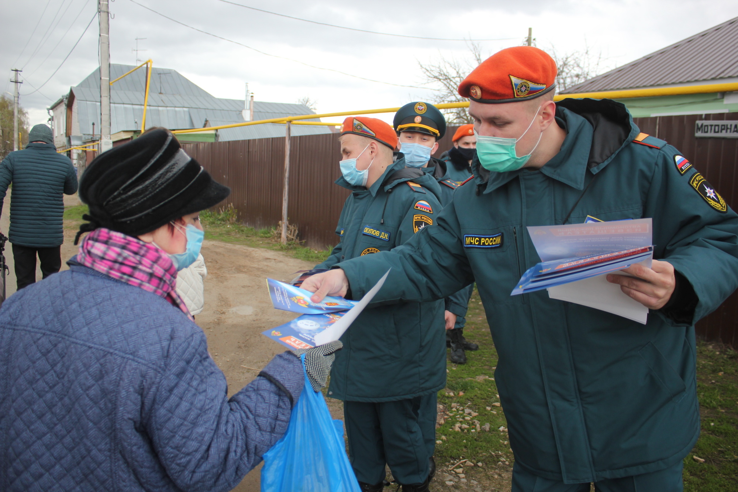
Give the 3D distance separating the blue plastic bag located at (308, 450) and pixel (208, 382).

~28.9 cm

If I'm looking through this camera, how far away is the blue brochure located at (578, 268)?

~106.1 cm

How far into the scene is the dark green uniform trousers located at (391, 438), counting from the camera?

~203.2 cm

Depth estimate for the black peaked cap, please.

~108.9 cm

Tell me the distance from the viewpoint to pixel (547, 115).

~141.6 cm

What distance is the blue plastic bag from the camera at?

~123.3 cm

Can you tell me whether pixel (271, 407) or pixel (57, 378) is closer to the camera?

Pixel (57, 378)

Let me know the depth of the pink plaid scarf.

~107.5 cm

